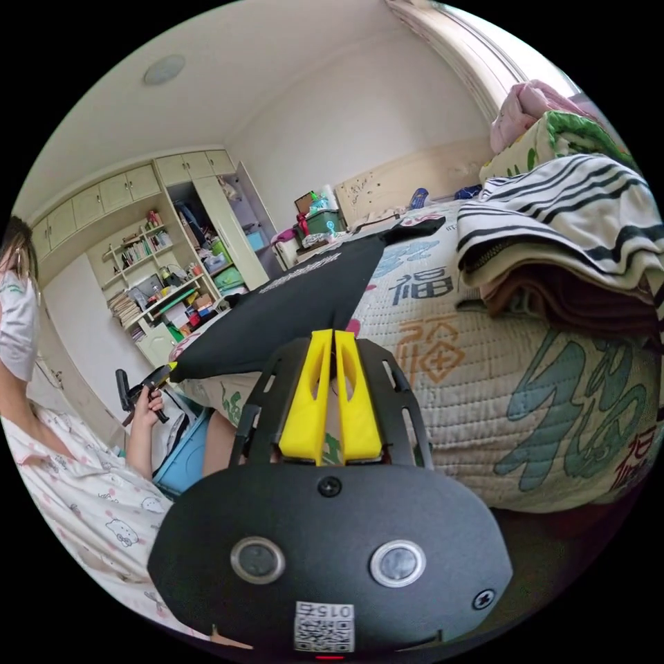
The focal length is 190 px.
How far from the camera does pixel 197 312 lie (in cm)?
326.6

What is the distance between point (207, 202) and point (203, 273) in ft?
5.081

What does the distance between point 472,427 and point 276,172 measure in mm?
4653

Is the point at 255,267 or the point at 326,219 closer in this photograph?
the point at 326,219

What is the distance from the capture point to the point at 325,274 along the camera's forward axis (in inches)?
23.98

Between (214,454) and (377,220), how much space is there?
288.4 cm

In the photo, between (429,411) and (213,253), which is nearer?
(429,411)

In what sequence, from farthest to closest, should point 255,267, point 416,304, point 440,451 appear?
1. point 255,267
2. point 416,304
3. point 440,451

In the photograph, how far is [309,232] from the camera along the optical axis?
3.078 m

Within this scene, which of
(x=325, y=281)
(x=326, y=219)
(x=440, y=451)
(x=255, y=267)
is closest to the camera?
(x=440, y=451)

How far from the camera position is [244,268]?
3638 mm

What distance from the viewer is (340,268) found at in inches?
23.34

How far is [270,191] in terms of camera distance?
3334 mm

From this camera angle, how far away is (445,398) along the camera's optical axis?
0.170 metres

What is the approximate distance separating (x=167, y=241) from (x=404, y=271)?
4438 mm

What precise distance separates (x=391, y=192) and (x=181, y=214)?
3.782 metres

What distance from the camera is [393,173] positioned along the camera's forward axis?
2308 millimetres

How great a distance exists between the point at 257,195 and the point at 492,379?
16.087 feet

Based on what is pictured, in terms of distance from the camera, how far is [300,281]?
69.0 cm

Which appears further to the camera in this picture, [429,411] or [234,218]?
[234,218]

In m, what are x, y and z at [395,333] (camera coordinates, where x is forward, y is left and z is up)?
(0.252, -0.088, 0.008)

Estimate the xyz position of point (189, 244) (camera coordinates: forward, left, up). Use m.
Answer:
(2.683, 2.505, 1.682)

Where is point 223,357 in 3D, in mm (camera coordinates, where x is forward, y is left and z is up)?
(379, 229, -40)
